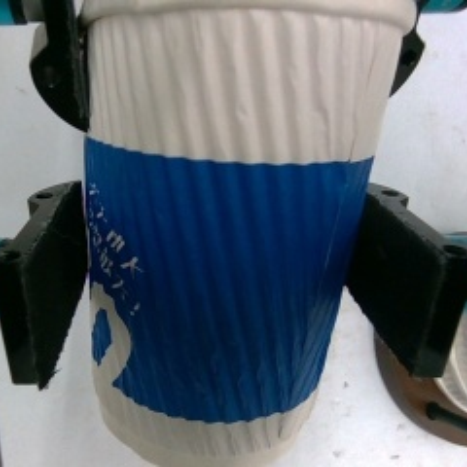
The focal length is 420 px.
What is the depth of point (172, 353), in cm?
7.3
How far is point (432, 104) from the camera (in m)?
0.24
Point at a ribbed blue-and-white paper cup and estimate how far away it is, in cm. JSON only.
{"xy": [240, 84], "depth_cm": 5.6}
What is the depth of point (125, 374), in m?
0.08
